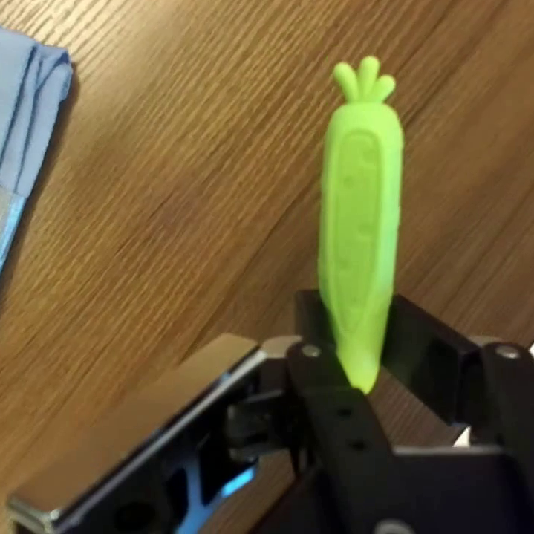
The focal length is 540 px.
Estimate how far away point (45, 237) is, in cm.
24.3
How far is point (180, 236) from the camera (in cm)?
25.5
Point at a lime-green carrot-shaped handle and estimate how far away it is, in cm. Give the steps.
Pixel: (361, 215)
Edge pixels: (320, 222), (399, 227)
Size in the image = sqrt((399 - 320)**2 + (227 - 222)**2) = 79 px
Real size ~ 2.1 cm
Distance = focal length * real size / size in the image = 540 * 2.1 / 79 = 14.4 cm
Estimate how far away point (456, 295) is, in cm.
28.9
